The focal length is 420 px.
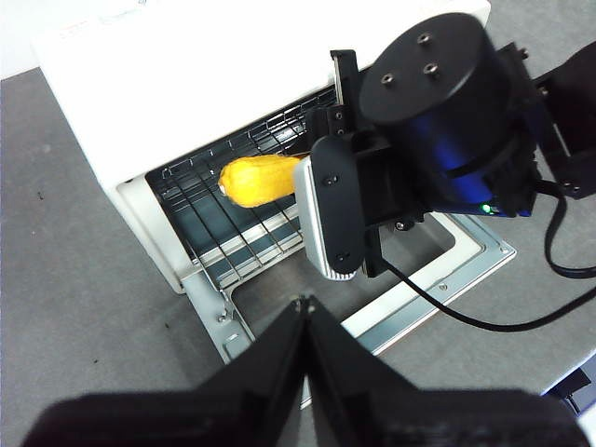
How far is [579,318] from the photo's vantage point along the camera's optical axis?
41.7 cm

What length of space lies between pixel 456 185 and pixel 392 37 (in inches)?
7.19

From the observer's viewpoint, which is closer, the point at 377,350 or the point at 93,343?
the point at 377,350

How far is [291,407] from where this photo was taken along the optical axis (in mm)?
98

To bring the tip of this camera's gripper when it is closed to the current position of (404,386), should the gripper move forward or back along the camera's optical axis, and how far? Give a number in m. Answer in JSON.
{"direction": "back", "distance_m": 0.045}

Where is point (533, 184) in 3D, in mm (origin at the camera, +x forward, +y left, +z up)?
(221, -119, 21)

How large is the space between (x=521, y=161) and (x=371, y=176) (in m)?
0.073

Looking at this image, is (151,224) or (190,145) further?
(151,224)

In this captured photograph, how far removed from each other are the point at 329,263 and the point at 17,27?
669 mm

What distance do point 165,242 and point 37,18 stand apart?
1.663 ft

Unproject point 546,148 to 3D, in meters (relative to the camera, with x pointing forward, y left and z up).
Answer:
(0.200, -0.114, 0.036)

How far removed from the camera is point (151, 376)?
1.331ft

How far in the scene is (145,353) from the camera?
0.418 m

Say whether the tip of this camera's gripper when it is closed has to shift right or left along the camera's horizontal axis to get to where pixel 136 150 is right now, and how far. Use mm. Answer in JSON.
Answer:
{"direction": "left", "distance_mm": 116}

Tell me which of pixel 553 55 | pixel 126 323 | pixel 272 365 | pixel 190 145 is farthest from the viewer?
pixel 553 55

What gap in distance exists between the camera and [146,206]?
312mm

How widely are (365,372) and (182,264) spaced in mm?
337

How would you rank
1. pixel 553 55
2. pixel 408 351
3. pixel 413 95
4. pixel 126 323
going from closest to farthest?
1. pixel 413 95
2. pixel 408 351
3. pixel 126 323
4. pixel 553 55

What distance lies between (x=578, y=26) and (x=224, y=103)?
652 millimetres

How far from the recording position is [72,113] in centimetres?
31.4

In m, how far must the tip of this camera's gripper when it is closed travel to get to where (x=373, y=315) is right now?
0.273

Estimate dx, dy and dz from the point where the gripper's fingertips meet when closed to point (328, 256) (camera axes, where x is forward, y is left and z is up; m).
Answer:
(0.099, -0.011, 0.013)

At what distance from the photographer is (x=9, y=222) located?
1.681 feet

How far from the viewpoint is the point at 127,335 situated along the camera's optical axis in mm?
429

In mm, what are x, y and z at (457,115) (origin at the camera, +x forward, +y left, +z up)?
(184, -66, 47)

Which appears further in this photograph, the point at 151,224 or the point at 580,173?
the point at 151,224

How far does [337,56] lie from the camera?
0.268 meters
